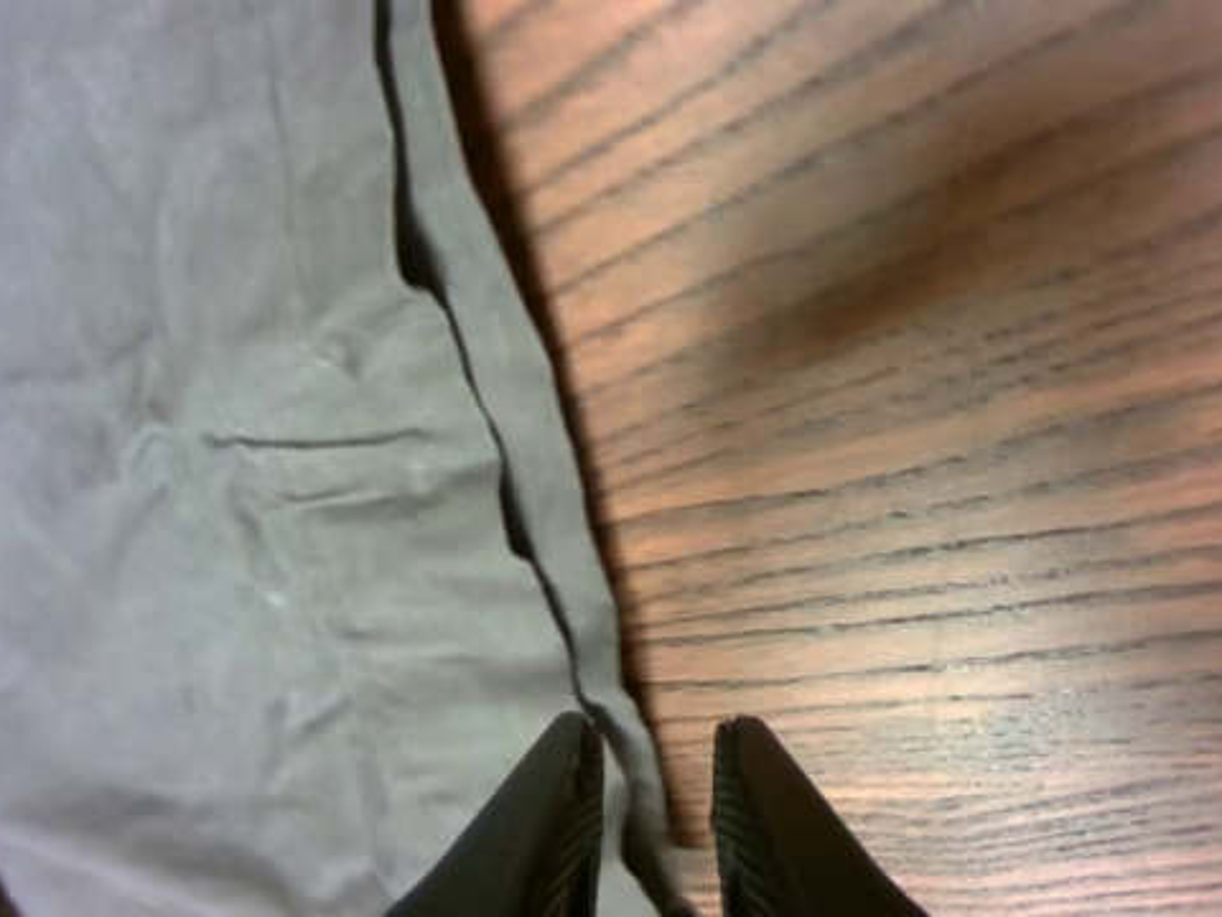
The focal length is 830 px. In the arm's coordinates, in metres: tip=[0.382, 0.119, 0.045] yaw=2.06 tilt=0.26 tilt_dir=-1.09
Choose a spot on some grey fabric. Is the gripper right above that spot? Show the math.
Grey fabric: pixel (217, 666)
Going straight down, the gripper lands at: (736, 535)
Error right in the picture ≈ -0.123 m
Error up in the picture ≈ -0.056 m
Picture right, in the arm's axes = (cos(yaw), sin(yaw)) = (cos(2.06), sin(2.06)) = (-0.470, 0.883)
Picture up, in the arm's axes = (-sin(yaw), cos(yaw)) = (-0.883, -0.470)
Move = error right × picture right + error up × picture up = -0.123 × (-0.470, 0.883) + (-0.056) × (-0.883, -0.470) = (0.107, -0.082) m
Target = tip + move = (0.382, 0.119) + (0.107, -0.082) = (0.489, 0.037) m
Length of the move = √(0.107² + (-0.082)²) = 0.135 m
Lined up (within 0.02 m)? 0.135 ≥ 0.02, so no
